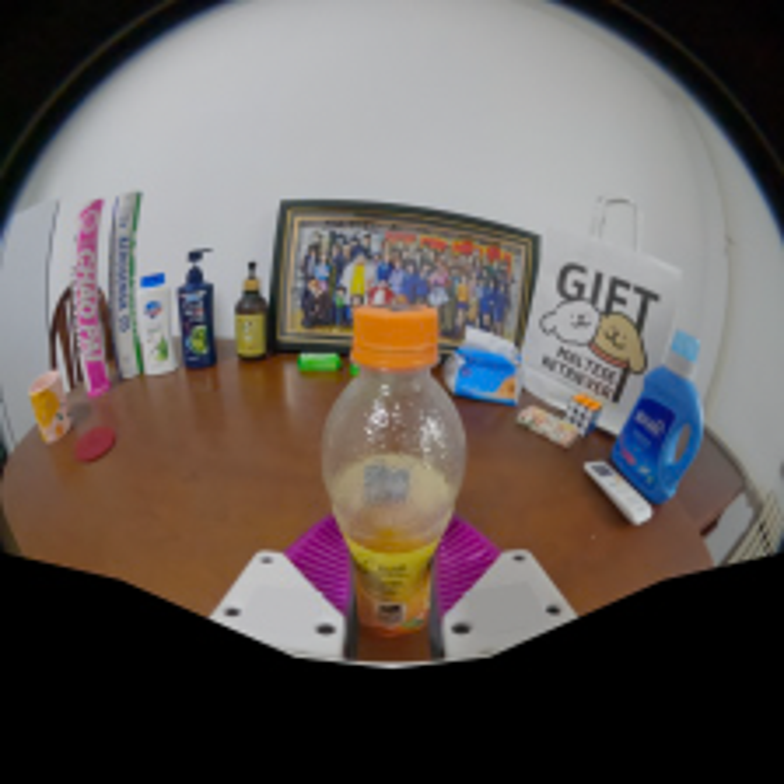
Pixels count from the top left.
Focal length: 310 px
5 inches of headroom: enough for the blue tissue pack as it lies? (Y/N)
Y

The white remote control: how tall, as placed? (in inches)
around 1.2 inches

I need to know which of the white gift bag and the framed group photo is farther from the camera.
the framed group photo

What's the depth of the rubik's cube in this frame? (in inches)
around 18.3 inches

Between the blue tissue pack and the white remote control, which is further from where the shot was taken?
the blue tissue pack

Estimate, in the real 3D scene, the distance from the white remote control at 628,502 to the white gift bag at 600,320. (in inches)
around 13.7 inches

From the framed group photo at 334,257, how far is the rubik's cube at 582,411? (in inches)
around 23.4 inches

